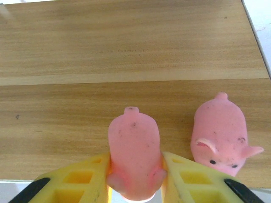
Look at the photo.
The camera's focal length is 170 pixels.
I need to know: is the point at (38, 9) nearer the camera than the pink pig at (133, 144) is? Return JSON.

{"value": false}

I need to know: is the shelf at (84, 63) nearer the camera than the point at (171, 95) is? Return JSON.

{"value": false}

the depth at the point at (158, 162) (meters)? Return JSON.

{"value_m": 0.082}

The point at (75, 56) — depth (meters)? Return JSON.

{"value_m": 0.159}

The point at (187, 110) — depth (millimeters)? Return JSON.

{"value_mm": 123}

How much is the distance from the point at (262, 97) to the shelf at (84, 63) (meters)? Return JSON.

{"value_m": 0.149}

